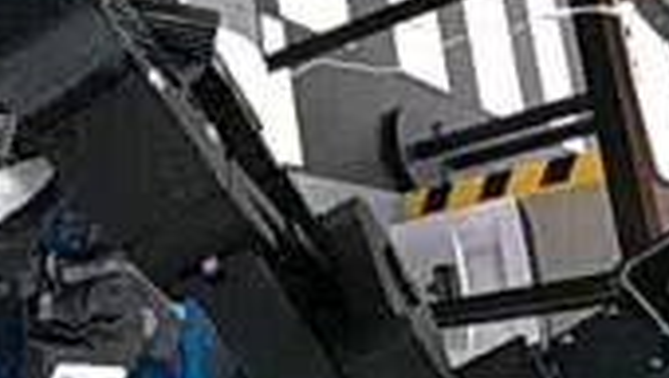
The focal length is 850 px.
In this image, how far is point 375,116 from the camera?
2.754 meters

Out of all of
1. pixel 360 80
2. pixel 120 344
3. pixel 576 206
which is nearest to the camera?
pixel 120 344

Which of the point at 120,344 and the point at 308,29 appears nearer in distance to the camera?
the point at 120,344

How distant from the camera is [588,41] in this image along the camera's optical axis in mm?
1207

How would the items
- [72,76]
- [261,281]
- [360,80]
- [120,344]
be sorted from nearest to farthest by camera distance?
[72,76], [261,281], [120,344], [360,80]

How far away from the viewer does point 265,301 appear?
6.88 inches

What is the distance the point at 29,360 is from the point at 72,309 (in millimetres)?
36

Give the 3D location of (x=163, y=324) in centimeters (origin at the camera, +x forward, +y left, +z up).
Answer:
(50.8, 10.5, -8.3)

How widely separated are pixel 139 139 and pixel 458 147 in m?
2.695

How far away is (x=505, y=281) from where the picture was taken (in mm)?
2376

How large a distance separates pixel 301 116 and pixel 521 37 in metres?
2.100

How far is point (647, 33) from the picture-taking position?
1.293m

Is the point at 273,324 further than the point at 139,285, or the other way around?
the point at 139,285

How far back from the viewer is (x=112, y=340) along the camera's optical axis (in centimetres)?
45.5

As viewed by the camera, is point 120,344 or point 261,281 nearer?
point 261,281

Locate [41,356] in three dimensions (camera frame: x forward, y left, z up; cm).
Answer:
(41.7, 14.9, -8.5)

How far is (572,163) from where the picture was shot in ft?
8.002

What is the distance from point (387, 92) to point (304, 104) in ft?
1.735

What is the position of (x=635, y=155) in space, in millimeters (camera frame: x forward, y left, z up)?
(1137, -378, 41)

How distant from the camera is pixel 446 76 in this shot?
3308 mm

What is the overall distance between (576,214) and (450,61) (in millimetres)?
1133

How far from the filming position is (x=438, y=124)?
3.120m

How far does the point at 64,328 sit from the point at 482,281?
2.049m
